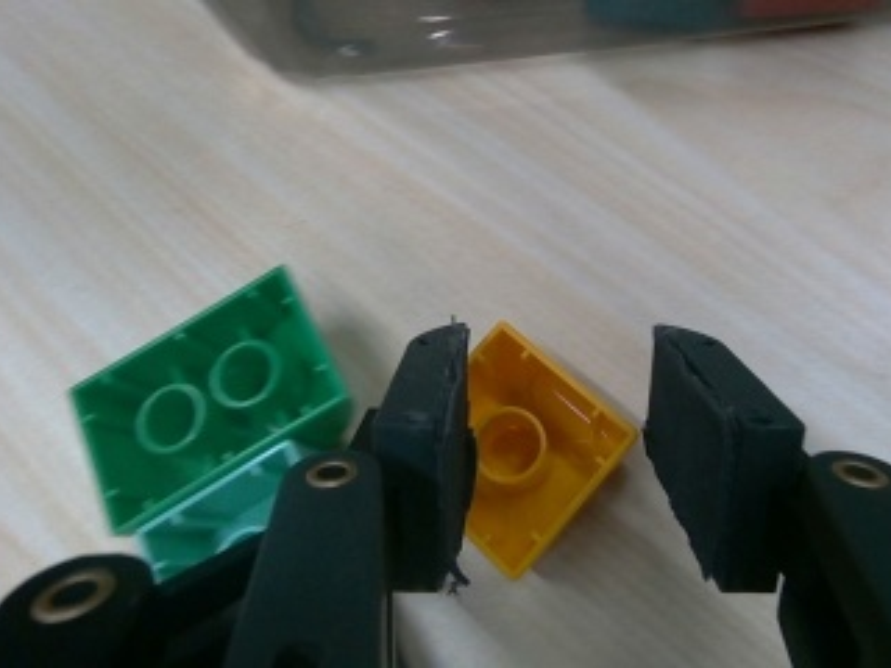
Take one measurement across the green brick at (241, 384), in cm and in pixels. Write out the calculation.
Real size: about 4.8 cm
Edges: (91, 448), (326, 348)
Apparent size = sqrt((326 - 91)^2 + (448 - 348)^2) = 255 px
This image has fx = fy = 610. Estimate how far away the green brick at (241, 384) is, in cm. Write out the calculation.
Distance from the camera = focal length * real size / apparent size = 610 * 4.8 / 255 = 11.5 cm
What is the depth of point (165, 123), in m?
0.168
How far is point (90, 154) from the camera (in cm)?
16.8
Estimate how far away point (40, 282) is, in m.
0.156
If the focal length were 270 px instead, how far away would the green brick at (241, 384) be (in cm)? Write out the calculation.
Distance from the camera = focal length * real size / apparent size = 270 * 4.8 / 255 = 5.1 cm
